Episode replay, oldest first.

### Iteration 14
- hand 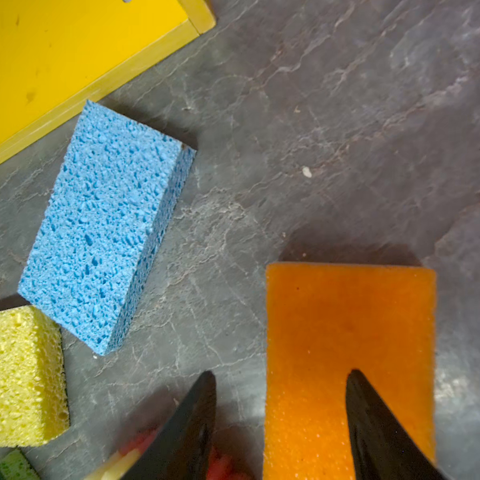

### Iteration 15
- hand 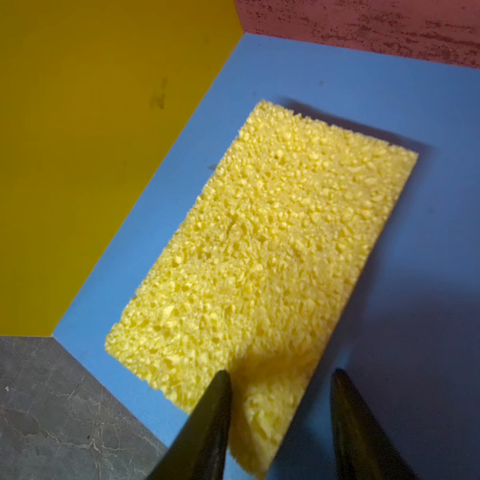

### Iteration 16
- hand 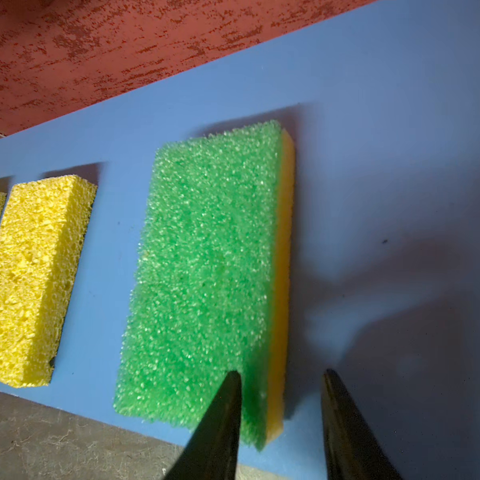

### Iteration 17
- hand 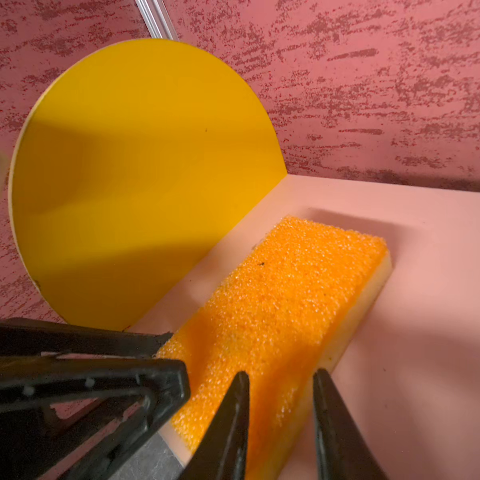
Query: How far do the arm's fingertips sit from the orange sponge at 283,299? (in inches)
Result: The gap from the gripper tips to the orange sponge at 283,299 is around 1.6 inches.
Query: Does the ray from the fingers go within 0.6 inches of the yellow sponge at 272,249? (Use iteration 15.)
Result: no
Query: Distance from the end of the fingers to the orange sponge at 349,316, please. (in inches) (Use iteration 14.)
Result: The gap between the jaw tips and the orange sponge at 349,316 is about 1.6 inches.
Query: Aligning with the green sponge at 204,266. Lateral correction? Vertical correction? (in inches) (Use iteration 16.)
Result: Aiming the tool tip at the green sponge at 204,266 without moving forward requires 1.2 inches to the left and 0.9 inches up.
